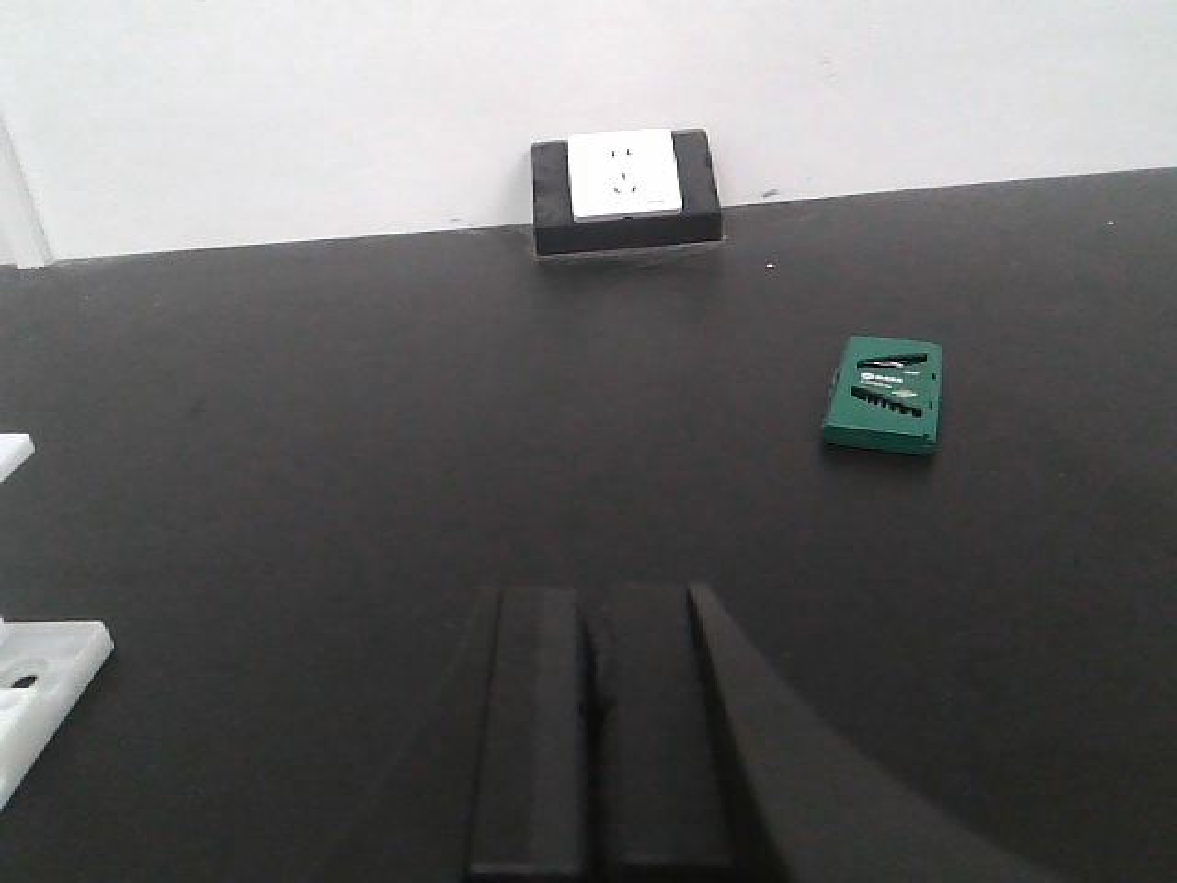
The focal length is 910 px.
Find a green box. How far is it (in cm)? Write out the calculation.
Position in the image: (883, 392)
Opposite edges: (831, 390), (941, 399)
Apparent size = sqrt((941 - 831)^2 + (399 - 390)^2) = 110 px
Real size: about 5.3 cm
Depth = focal length * real size / apparent size = 910 * 5.3 / 110 = 43.8 cm
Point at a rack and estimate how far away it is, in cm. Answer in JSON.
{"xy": [48, 672], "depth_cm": 32.6}
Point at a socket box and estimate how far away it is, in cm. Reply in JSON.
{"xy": [626, 184], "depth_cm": 71.6}
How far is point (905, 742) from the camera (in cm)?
29.2
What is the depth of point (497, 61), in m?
0.73
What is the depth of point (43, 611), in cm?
38.0
